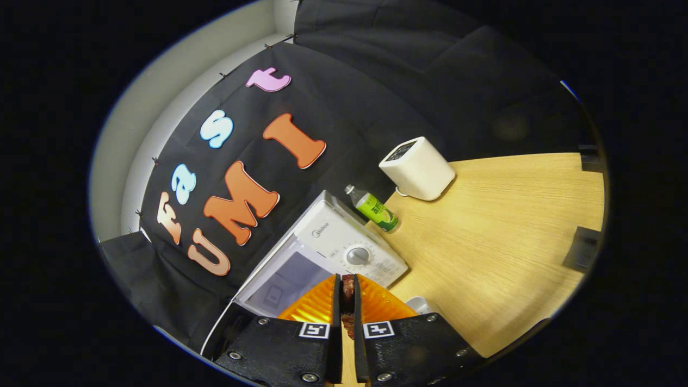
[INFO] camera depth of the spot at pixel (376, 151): 71.1 cm
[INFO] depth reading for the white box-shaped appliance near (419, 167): 37.6 cm
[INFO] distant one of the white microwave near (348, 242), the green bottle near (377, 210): The green bottle
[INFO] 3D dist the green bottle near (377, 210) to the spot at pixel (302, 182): 35.6 cm
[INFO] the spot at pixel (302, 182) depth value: 69.2 cm
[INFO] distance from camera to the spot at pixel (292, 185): 68.9 cm
